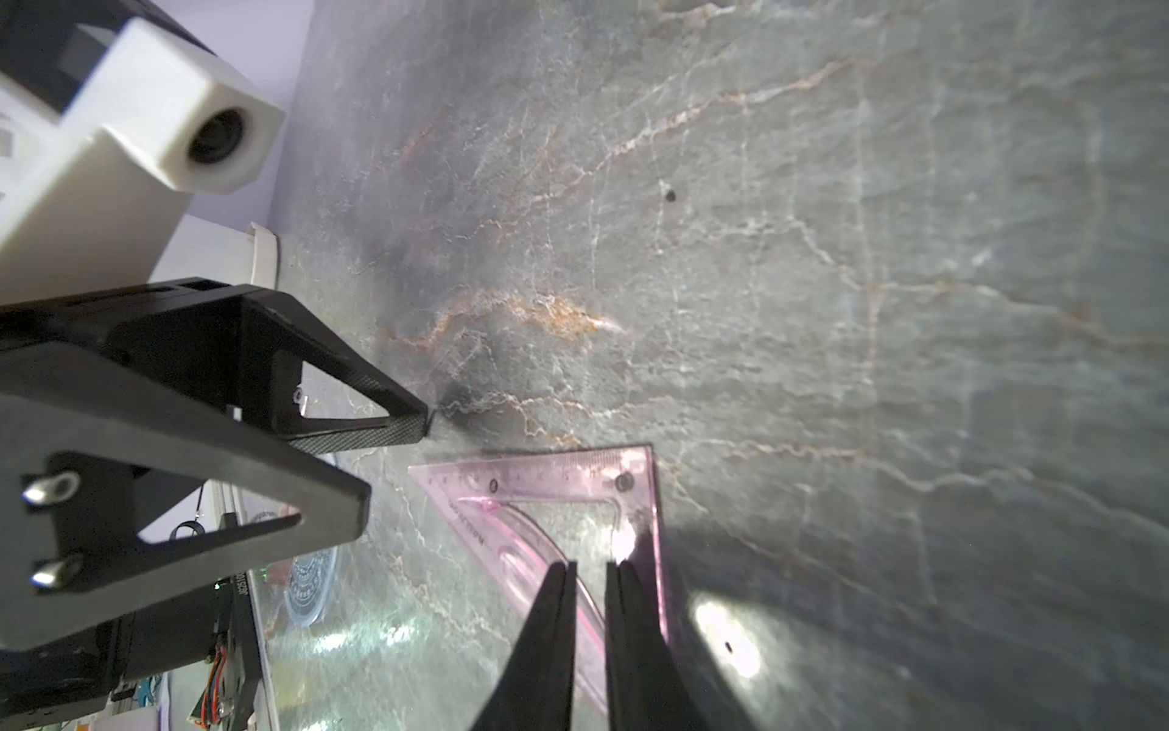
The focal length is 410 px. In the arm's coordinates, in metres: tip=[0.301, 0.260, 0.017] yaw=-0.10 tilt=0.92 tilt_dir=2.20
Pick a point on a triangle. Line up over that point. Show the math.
Triangle: at (570, 480)
Spot straight below the gripper: (621, 575)
Offset right in the picture ≈ -0.018 m
Offset up in the picture ≈ 0.021 m
Picture right, in the arm's axes = (cos(yaw), sin(yaw)) = (cos(-0.10), sin(-0.10)) = (0.995, -0.100)
Picture up, in the arm's axes = (-sin(yaw), cos(yaw)) = (0.100, 0.995)
Move = offset right × picture right + offset up × picture up = -0.018 × (0.995, -0.100) + 0.021 × (0.100, 0.995) = (-0.016, 0.023) m
Target = tip + move = (0.301, 0.260) + (-0.016, 0.023) = (0.285, 0.283) m
Length of the move = √((-0.016)² + 0.023²) = 0.028 m
Lined up before the move (within 0.02 m)? 0.028 ≥ 0.02, so no
